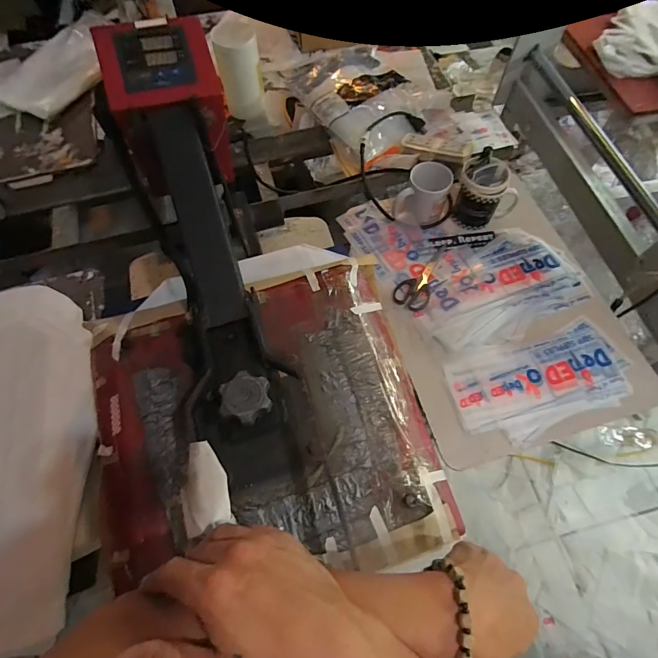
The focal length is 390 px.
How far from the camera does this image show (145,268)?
0.74 metres

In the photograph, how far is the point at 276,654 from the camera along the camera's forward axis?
21.6cm

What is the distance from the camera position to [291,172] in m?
1.25

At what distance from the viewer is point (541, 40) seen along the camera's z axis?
994mm

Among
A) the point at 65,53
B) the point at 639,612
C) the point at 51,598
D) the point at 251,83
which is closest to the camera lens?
the point at 51,598

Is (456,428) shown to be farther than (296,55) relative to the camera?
No

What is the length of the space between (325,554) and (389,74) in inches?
38.44

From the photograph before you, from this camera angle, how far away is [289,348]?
0.48 m

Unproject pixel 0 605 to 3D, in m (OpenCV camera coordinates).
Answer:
(-0.407, 0.342, 0.482)

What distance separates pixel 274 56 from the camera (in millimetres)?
984

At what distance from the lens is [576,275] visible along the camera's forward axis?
0.72 m

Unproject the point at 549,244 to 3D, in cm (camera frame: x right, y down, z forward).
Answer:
(43.7, -16.6, 76.4)

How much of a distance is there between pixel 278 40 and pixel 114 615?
121.0 cm

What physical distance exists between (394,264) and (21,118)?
944 mm

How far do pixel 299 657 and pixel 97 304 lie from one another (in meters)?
0.69

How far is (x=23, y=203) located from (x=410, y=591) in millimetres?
965

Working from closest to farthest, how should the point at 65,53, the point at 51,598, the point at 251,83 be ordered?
1. the point at 51,598
2. the point at 251,83
3. the point at 65,53

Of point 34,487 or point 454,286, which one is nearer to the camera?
point 34,487

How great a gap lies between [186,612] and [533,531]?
4.166 feet

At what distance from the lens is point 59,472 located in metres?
0.53

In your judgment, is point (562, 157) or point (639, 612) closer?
point (562, 157)

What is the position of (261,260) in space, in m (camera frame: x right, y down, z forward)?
(-0.099, -0.102, 0.576)

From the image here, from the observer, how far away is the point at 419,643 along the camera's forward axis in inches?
10.36
